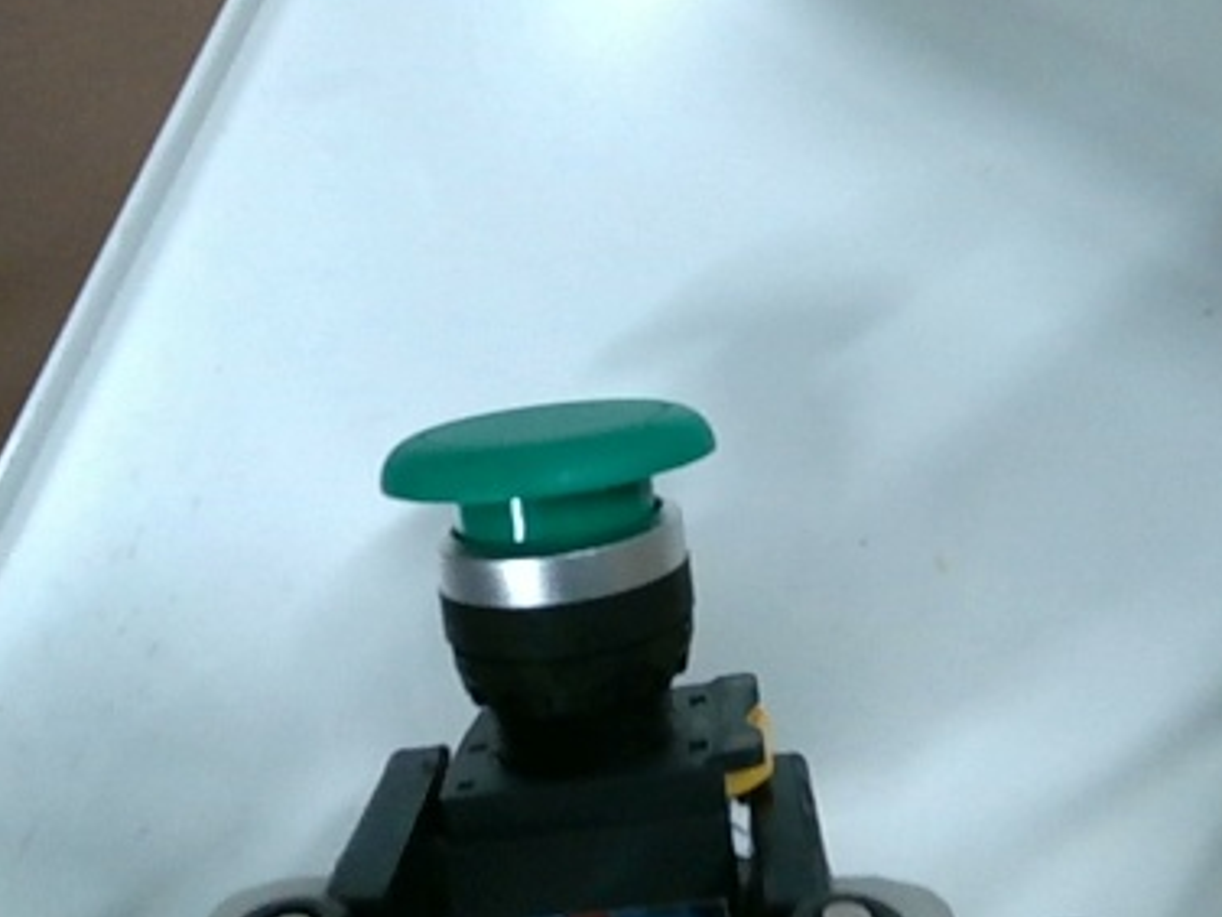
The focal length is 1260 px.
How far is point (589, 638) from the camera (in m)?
0.14
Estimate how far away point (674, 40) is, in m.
0.23
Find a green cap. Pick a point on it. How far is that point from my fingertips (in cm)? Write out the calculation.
Where the fingertips would meet: pixel (597, 814), depth ≈ 16.4 cm
Green cap: pixel (550, 456), depth ≈ 14.4 cm
Forward = object depth − fingertip depth = 14.4 − 16.4 = -2.0 cm
Right of the fingertips ≈ -0.4 cm
Down from the fingertips ≈ -4.8 cm
Distance = √(forward² + right² + down²) = √((-2.0)² + (-0.4)² + (-4.8)²) = 5.2 cm
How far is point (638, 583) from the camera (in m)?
0.15
